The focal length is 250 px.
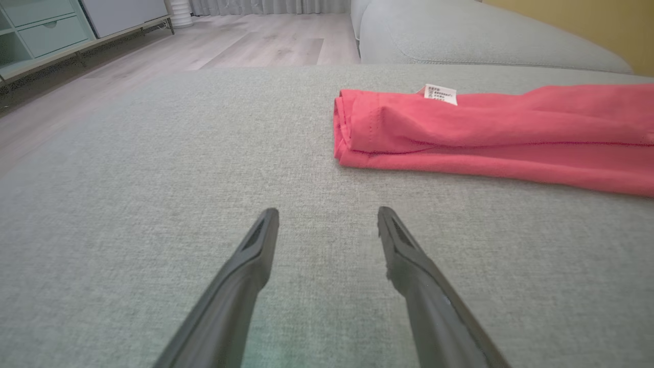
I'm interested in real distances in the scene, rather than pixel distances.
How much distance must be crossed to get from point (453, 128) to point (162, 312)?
0.190 meters

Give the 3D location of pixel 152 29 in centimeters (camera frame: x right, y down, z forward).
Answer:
(-172.9, -165.4, 239.6)

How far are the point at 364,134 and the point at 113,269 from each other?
15.9cm

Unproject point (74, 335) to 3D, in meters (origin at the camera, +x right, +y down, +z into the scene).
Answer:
(-0.115, 0.064, 0.108)

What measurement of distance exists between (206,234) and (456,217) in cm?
14.0

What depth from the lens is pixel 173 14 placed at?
2350 mm

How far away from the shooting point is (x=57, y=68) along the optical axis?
5.480 ft

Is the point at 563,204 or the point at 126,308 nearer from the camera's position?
the point at 126,308

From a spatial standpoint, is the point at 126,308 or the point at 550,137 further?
the point at 550,137

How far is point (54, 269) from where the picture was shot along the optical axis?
128 mm

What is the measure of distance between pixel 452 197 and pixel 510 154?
2.05 inches

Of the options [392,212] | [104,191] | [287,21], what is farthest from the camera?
[287,21]

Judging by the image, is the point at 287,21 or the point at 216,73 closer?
the point at 216,73

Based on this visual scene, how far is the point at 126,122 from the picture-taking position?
24.4cm

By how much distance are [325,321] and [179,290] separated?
72 millimetres

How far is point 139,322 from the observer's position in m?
0.111

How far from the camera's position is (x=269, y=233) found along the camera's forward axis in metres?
0.091

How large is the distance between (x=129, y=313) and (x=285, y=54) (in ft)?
6.281

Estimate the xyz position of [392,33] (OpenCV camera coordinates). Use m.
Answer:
(0.181, -0.446, 0.677)

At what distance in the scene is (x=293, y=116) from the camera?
222mm

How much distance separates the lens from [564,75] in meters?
0.299

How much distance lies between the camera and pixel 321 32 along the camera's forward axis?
2180 mm

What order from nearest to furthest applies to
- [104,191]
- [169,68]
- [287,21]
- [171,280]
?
[171,280], [104,191], [169,68], [287,21]
